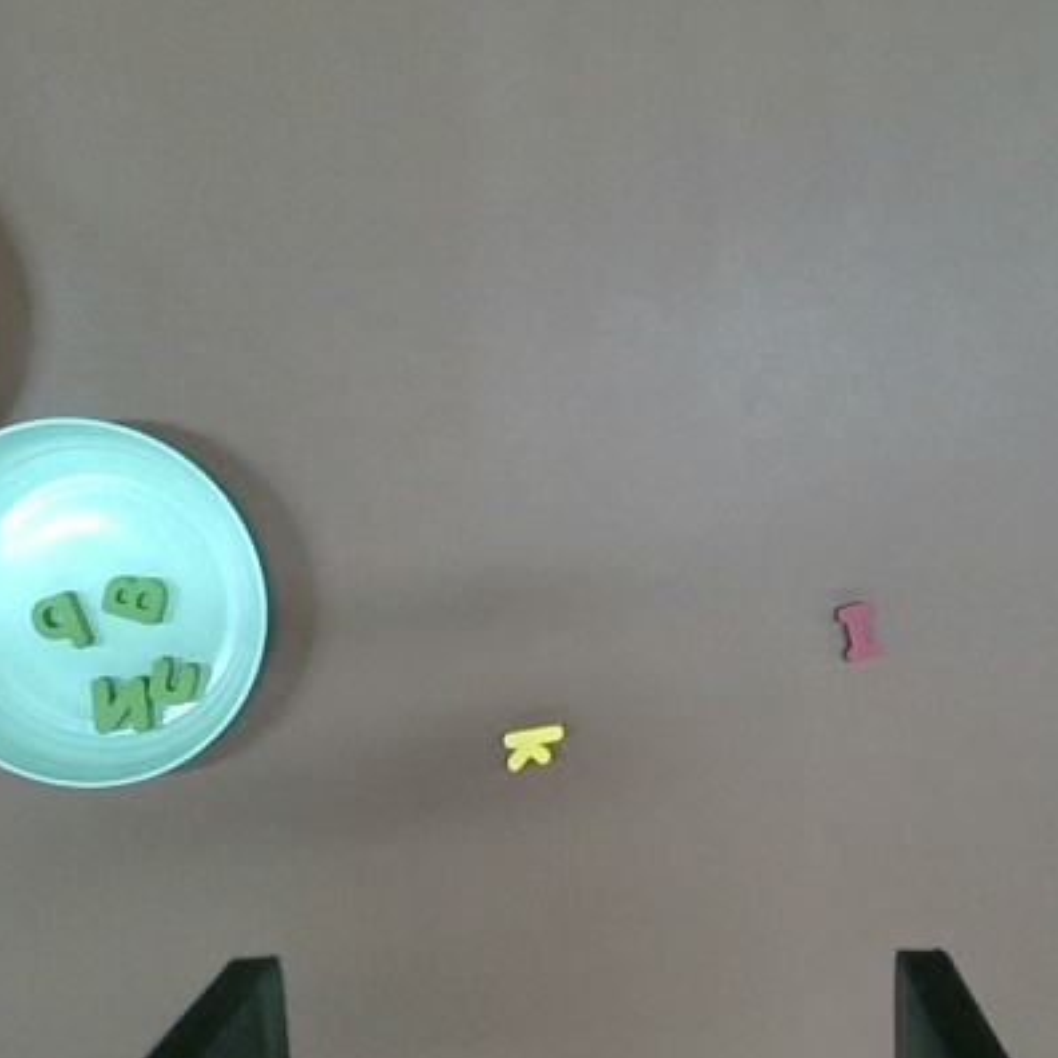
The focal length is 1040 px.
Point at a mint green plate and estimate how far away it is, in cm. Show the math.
Location: (52, 506)
Edges: (77, 420), (77, 786)
Span in the image = 786 - 420 = 366 px
Actual span ≈ 19.7 cm
Depth = focal length × actual span / span in the image = 1040 × 19.7 / 366 = 56.0 cm
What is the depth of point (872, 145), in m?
0.555
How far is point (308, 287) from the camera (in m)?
0.553
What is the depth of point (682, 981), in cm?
61.3
